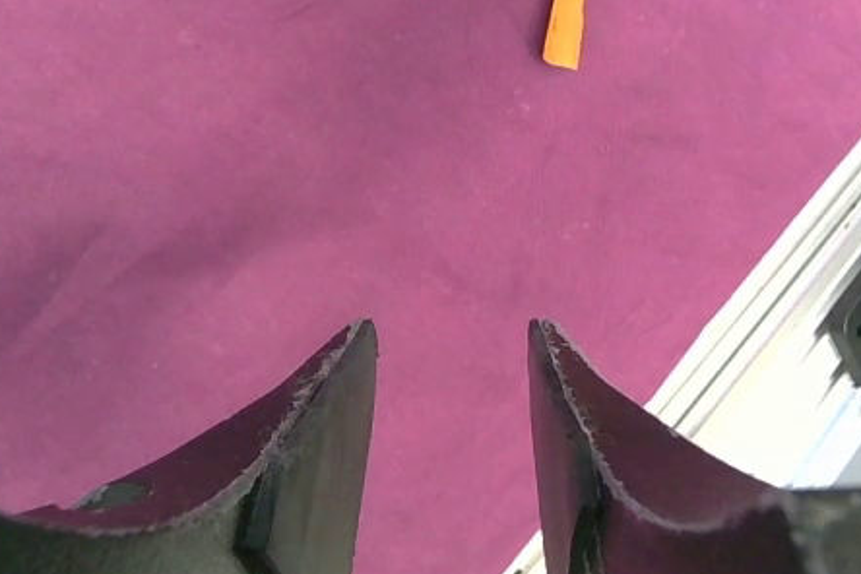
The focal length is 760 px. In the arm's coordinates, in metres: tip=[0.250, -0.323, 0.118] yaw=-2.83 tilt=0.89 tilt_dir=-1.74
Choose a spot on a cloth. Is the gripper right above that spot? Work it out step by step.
Cloth: at (214, 101)
Going straight down, the gripper lands at: (301, 258)
Offset right in the image ≈ -0.025 m
Offset up in the image ≈ 0.048 m
Image right, in the arm's axes = (cos(yaw), sin(yaw)) = (cos(-2.83), sin(-2.83)) = (-0.952, -0.307)
Image up, in the arm's axes = (-sin(yaw), cos(yaw)) = (0.307, -0.952)
Move = offset right × image right + offset up × image up = -0.025 × (-0.952, -0.307) + 0.048 × (0.307, -0.952) = (0.039, -0.038) m
New position = tip + move = (0.250, -0.323) + (0.039, -0.038) = (0.289, -0.361) m
Distance to move = √(0.039² + (-0.038)²) = 0.054 m
Lined up (within 0.02 m)? 0.054 ≥ 0.02, so no
